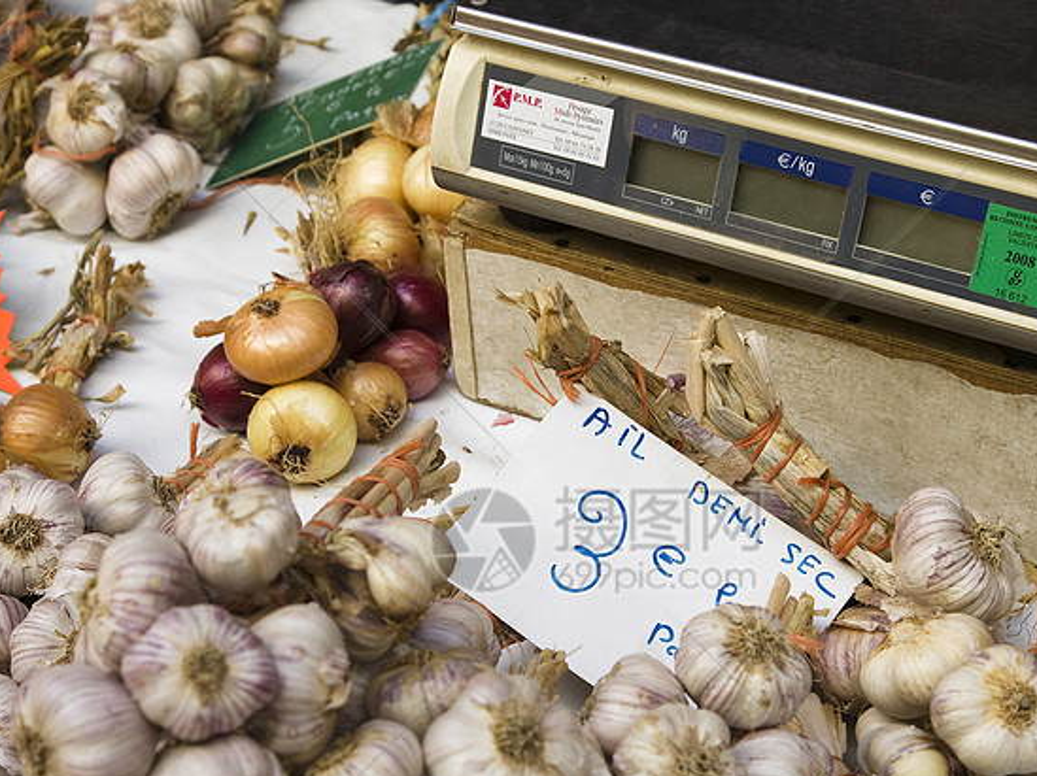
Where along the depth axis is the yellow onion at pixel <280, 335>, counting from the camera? Approx. 1.2 metres
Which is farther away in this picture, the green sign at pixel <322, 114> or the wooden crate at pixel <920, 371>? The green sign
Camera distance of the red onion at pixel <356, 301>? Approx. 1.2 metres
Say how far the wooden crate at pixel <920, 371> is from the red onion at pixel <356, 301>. Approx. 0.3 metres
